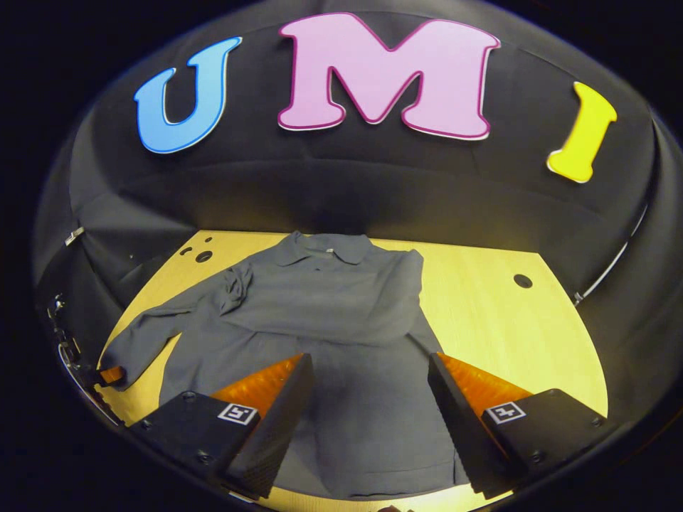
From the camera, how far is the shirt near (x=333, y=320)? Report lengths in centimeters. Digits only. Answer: 37.5
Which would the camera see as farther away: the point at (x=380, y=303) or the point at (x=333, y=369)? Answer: point at (x=380, y=303)
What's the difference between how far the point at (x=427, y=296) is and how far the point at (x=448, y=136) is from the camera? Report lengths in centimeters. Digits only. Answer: 12.2
